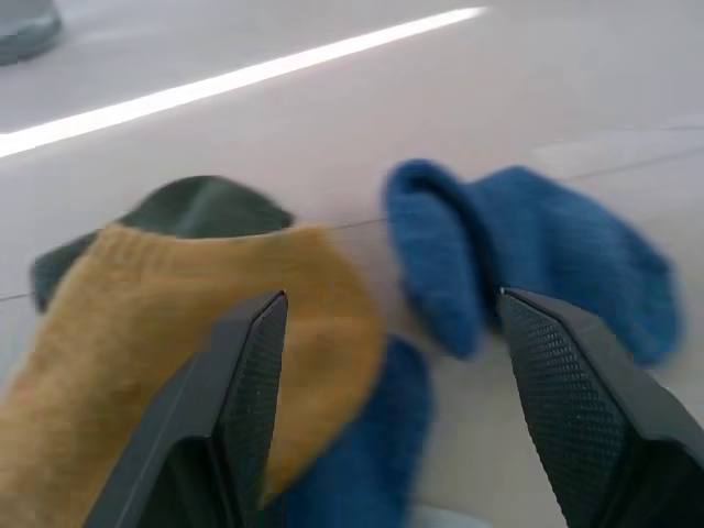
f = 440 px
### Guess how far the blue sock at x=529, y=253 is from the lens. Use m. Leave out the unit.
0.159

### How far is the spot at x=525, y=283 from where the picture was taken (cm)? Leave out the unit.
15.2

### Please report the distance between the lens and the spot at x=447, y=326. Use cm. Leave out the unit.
13.7

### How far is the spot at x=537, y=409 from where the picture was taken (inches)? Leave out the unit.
3.3

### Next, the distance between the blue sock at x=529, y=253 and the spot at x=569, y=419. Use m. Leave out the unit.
0.096

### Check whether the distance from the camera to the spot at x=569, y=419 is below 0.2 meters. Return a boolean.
true

